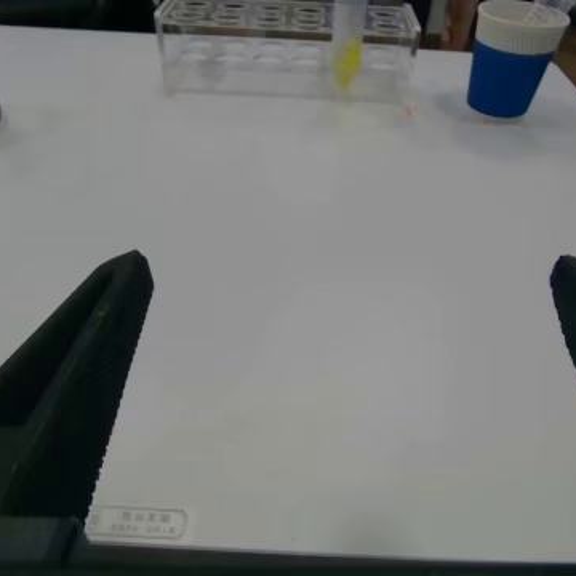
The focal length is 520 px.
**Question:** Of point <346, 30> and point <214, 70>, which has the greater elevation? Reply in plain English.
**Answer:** Point <346, 30> is higher.

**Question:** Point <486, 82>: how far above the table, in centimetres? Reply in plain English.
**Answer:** It's 3.6 cm up.

